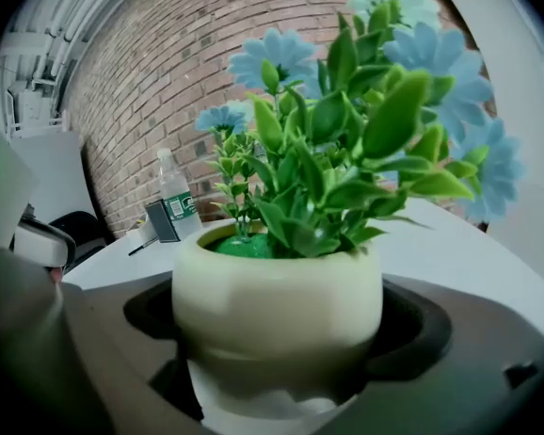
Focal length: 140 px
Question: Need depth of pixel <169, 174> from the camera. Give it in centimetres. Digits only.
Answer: 26.7

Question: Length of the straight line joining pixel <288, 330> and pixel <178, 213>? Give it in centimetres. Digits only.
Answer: 32.1

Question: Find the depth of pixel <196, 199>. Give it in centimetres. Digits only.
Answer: 44.5

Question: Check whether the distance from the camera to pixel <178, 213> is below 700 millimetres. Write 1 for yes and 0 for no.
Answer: 1

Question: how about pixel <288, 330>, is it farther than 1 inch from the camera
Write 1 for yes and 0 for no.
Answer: 1

